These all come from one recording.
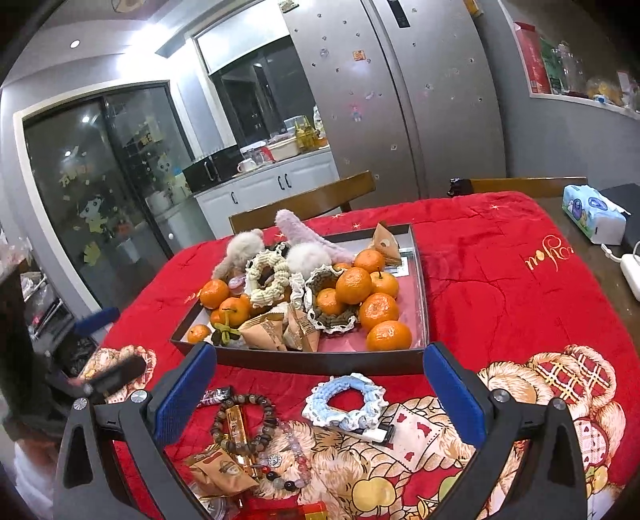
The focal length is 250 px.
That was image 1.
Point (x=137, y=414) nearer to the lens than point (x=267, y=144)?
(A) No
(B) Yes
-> B
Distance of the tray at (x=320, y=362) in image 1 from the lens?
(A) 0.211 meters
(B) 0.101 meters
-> A
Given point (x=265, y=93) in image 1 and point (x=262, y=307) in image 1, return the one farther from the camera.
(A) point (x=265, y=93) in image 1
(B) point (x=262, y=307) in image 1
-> A
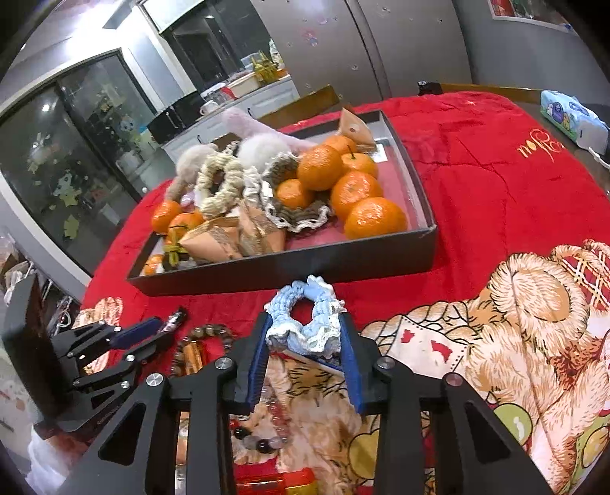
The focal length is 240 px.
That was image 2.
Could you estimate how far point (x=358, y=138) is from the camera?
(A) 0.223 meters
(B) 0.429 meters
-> A
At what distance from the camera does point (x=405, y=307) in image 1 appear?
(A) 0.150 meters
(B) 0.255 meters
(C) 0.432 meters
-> B
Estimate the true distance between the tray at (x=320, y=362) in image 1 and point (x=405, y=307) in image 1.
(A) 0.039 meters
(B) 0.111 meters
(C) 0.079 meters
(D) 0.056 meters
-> B
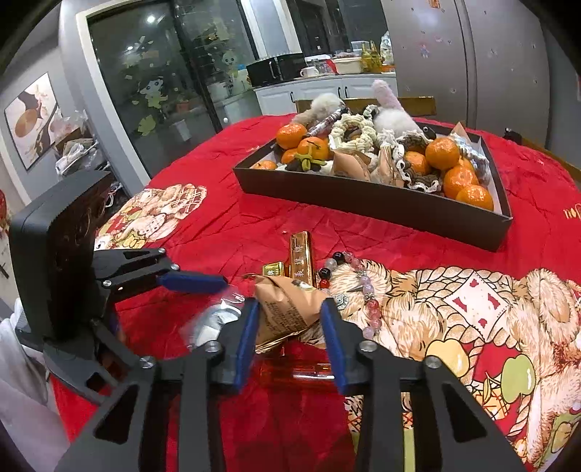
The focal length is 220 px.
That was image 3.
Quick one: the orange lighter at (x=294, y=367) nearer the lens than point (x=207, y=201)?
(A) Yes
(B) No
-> A
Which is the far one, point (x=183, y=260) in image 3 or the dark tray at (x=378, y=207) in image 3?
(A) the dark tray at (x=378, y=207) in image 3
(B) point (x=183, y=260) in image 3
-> B
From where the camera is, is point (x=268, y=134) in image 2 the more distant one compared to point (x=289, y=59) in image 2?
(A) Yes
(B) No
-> B
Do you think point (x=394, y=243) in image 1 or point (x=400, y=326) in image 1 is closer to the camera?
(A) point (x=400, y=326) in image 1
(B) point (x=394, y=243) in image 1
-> A
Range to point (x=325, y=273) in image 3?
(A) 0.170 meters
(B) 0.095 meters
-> A
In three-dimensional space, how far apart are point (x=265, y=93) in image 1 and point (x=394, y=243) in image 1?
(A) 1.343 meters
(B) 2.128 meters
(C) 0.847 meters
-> B
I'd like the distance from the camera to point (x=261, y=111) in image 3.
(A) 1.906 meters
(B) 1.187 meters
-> A
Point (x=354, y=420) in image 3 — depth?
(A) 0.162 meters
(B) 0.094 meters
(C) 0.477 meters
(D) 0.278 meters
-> B
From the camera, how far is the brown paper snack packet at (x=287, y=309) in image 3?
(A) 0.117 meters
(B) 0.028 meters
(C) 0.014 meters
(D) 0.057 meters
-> A
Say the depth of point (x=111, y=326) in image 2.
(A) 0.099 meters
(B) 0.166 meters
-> B
